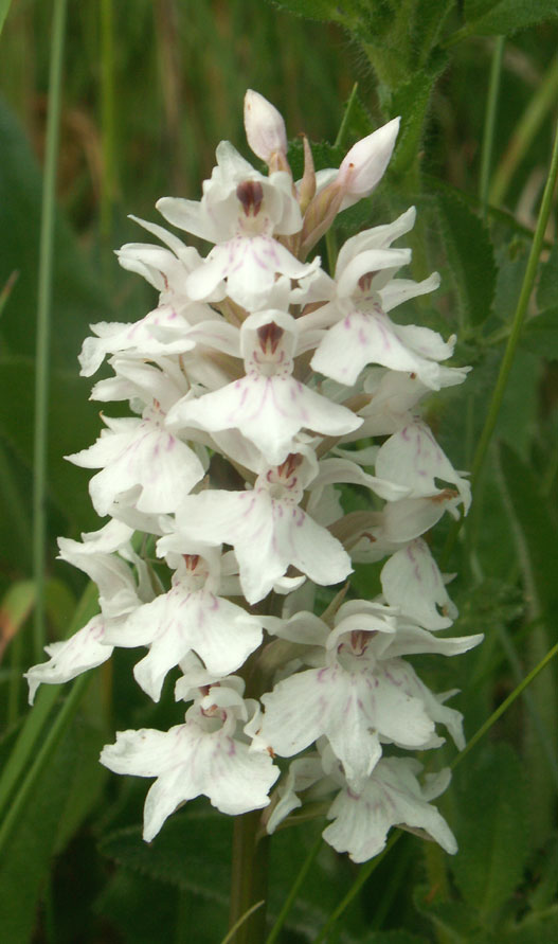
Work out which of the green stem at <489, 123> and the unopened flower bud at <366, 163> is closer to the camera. The unopened flower bud
